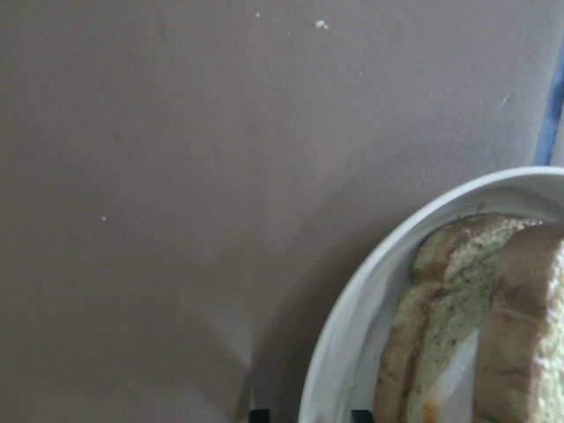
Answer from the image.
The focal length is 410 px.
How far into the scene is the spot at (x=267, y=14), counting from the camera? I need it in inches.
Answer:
5.9 inches.
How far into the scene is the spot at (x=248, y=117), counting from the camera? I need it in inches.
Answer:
5.9 inches.
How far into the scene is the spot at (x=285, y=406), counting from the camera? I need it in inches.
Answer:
6.4 inches.
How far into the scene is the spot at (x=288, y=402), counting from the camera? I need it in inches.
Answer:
6.4 inches.
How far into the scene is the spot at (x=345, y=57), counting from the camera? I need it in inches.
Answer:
6.3 inches.
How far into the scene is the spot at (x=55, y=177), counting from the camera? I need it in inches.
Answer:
5.3 inches.
